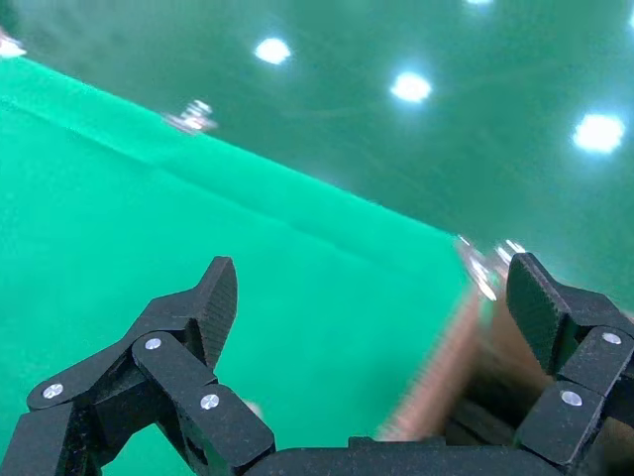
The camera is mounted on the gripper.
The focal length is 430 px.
Q1. Tell me how far into the scene the green cloth seen at (120, 198) sits, measured from the camera. Measure in centimetres. Just the number.
A1. 60.6

Q2. Point (532, 319) and point (447, 159): which one is nearer to the camera?
A2. point (532, 319)

Q3. From the camera's point of view, is point (609, 273) more than 20 centimetres away? Reply YES or NO.
A3. YES

Q4. Depth to point (234, 201), please. Measure in centimetres. Just the number.
A4. 55.1

